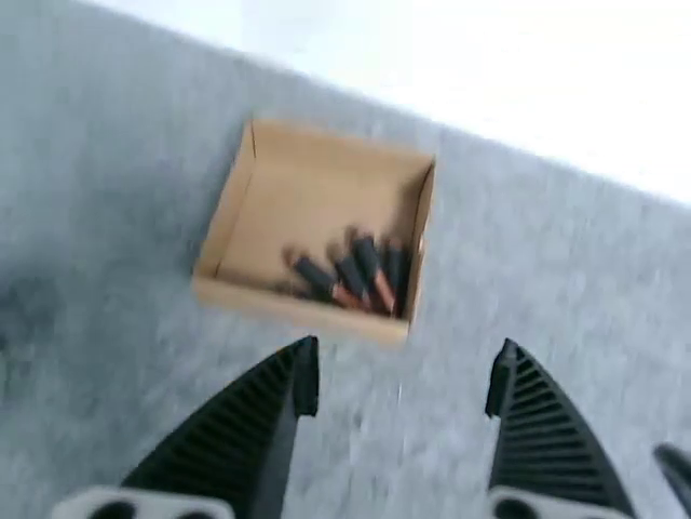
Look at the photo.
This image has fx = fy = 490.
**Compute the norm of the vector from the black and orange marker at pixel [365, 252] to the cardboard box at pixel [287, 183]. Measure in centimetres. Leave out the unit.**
10.0

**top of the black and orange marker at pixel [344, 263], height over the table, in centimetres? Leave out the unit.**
2.0

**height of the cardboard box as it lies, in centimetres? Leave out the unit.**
5.2

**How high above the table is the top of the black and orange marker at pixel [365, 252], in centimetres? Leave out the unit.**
2.8

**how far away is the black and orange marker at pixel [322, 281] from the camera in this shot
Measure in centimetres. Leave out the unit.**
37.1

